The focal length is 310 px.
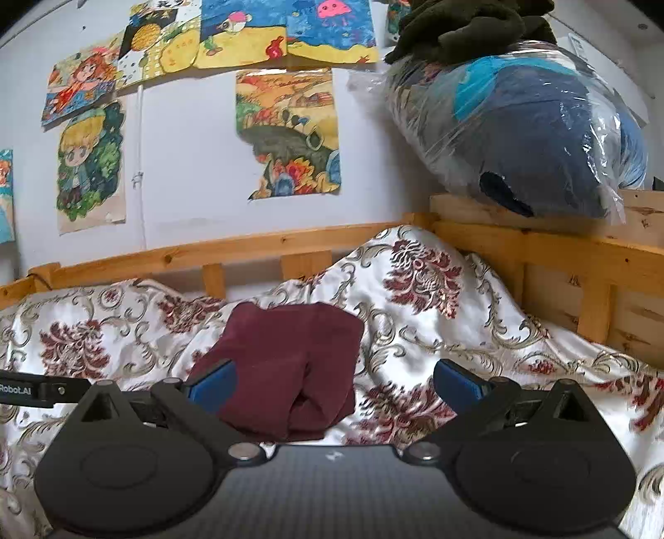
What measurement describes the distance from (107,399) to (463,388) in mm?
113

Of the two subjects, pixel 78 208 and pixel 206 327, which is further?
pixel 78 208

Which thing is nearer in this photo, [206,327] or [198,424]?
[198,424]

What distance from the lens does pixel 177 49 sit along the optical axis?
1.838 ft

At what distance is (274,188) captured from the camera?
725mm

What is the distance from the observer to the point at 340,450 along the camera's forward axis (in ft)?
0.191

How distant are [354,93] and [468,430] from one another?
2.759 ft

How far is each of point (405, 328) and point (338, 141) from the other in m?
0.523

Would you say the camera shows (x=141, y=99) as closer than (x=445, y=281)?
No

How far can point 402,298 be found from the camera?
0.504 metres

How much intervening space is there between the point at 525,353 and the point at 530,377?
3.00 inches

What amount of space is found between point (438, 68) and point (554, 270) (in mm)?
431

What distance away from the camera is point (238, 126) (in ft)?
2.199

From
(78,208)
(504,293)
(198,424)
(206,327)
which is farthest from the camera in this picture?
(78,208)

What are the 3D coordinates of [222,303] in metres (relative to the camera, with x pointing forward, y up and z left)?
(0.656, -0.031, 0.252)

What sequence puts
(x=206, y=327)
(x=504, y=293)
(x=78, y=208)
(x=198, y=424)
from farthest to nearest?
(x=78, y=208) → (x=206, y=327) → (x=504, y=293) → (x=198, y=424)

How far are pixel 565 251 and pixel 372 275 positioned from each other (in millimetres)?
340

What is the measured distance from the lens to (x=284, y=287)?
2.208ft

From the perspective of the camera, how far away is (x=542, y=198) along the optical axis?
0.309m

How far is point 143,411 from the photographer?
0.072 metres

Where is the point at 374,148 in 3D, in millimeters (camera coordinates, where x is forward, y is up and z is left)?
(746, 368, -101)

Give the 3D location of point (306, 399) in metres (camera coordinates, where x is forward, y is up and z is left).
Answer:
(0.313, -0.117, 0.031)

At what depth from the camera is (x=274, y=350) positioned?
0.418m
